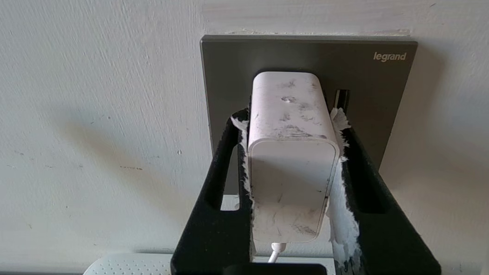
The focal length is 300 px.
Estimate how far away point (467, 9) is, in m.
0.128
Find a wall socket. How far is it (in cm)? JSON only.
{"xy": [380, 82], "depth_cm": 13.9}
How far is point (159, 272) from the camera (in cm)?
21.1
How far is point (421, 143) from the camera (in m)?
0.169
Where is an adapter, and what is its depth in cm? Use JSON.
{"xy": [293, 167], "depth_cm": 10.1}
